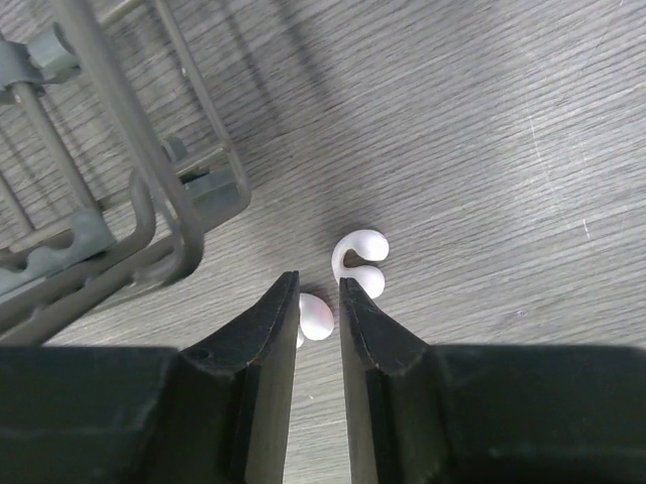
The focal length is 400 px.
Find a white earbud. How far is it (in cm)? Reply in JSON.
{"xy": [317, 320], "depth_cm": 16.5}
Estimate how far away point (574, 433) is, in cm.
3.0
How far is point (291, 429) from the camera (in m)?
0.207
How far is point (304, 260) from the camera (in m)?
0.168
